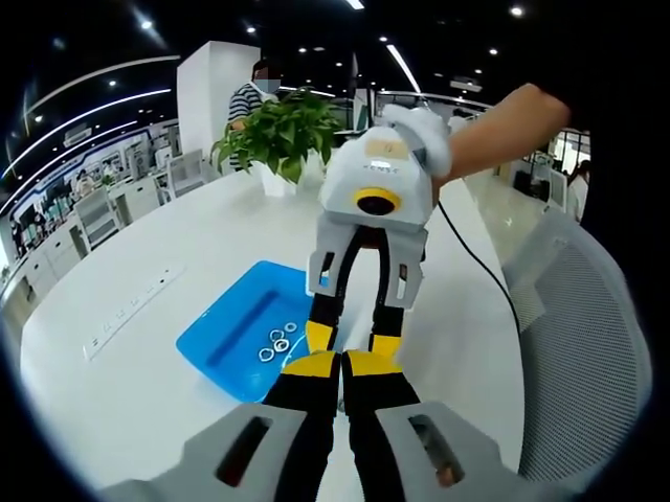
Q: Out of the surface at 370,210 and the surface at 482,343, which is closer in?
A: surface at 370,210
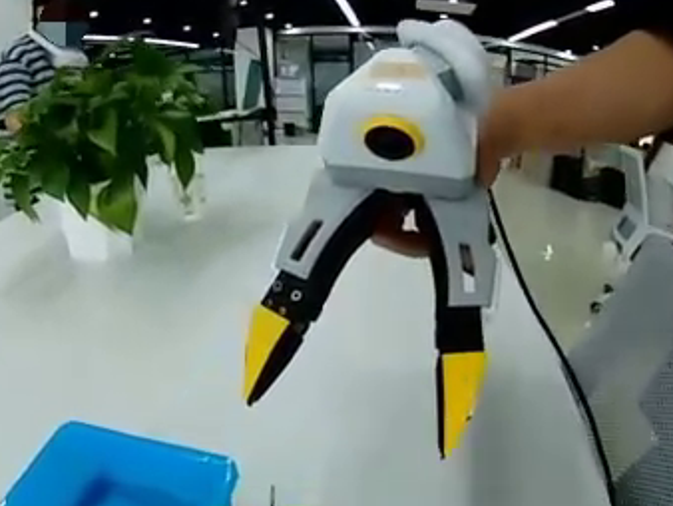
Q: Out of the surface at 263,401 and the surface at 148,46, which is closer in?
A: surface at 263,401
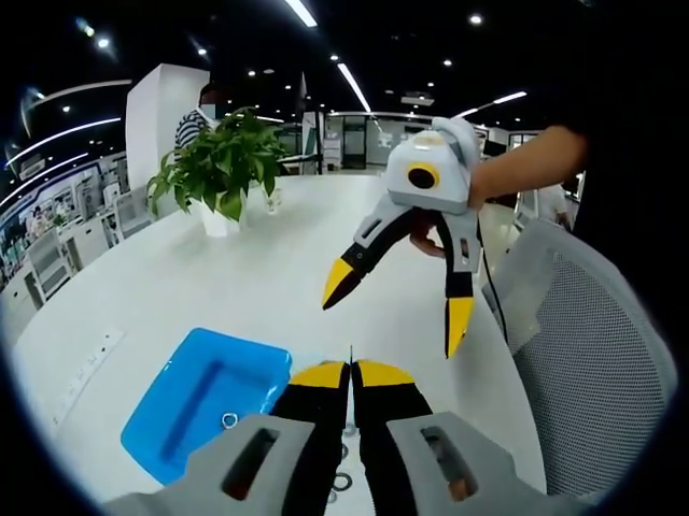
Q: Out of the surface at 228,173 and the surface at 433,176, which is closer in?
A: surface at 433,176
